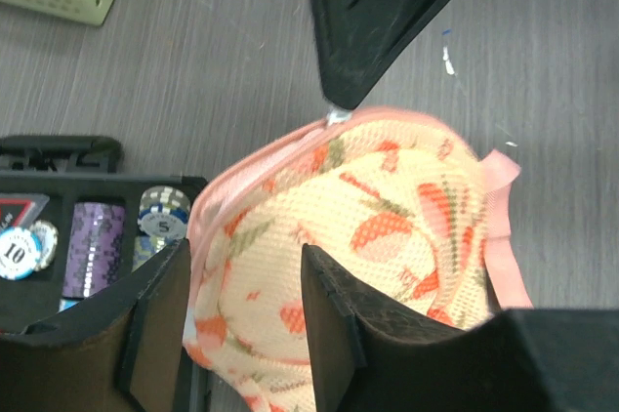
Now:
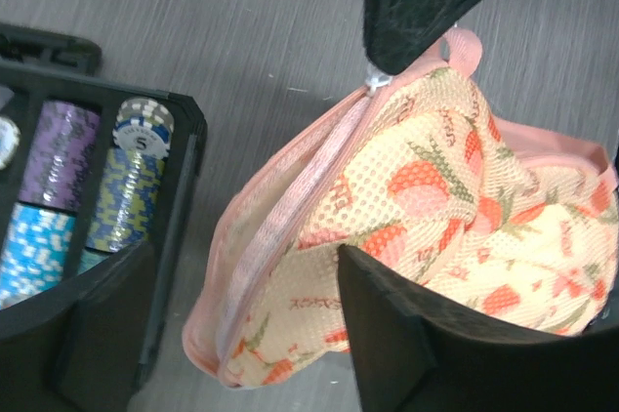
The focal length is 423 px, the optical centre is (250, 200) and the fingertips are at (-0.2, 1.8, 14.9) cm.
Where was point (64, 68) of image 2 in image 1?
[89, 170]
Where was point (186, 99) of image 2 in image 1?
[198, 179]
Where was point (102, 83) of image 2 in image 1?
[122, 178]
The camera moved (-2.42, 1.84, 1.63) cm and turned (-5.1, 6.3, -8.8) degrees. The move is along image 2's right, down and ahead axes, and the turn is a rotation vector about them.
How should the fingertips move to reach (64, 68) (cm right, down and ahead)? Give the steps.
Match in image 1: (89, 170)
Lens distortion: small
Corrected for the turn = (89, 170) rotated by (5.1, -6.3, 8.8) degrees = (41, 100)
Disparity in y = 100 − 68 = 32 px
Pixels from centre = 100 − 200 = -100 px
Depth = (focal length × move down − pixels from centre × move ahead) / disparity = (423 × 1.84 − (-100) × 1.63) / 32 = (778.32 − (-163)) / 32 = 941.32 / 32 = 29.4 cm
Right of the camera = (x − centre x) × depth / focal length = (64 − 250) × 29.4 / 423 = -12.9 cm
Down from the camera = (y − centre y) × depth / focal length = (68 − 200) × 29.4 / 423 = -9.2 cm
From the fingertips = (right, down, depth) − fingertips = (-12.9, -9.2, 29.4) − (-0.2, 1.8, 14.9) = (-12.7, -11.0, 14.5) cm
Between the fingers? no
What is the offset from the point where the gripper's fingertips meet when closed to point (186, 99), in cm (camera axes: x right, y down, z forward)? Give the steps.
Match in image 1: (198, 179)
Lens distortion: small
Corrected for the turn = (198, 179) rotated by (5.1, -6.3, 8.8) degrees = (156, 129)
Disparity in x = 156 − 186 = -30 px
Pixels from centre = 156 − 250 = -94 px
Depth = (focal length × move right − pixels from centre × move ahead) / disparity = (423 × (-2.42) − (-94) × 1.63) / (-30) = (-1023.66 − (-153.22)) / (-30) = -870.44 / (-30) = 29.0 cm
Right of the camera = (x − centre x) × depth / focal length = (186 − 250) × 29.0 / 423 = -4.4 cm
Down from the camera = (y − centre y) × depth / focal length = (99 − 200) × 29.0 / 423 = -6.9 cm
From the fingertips = (right, down, depth) − fingertips = (-4.4, -6.9, 29.0) − (-0.2, 1.8, 14.9) = (-4.2, -8.7, 14.1) cm
Between the fingers? no
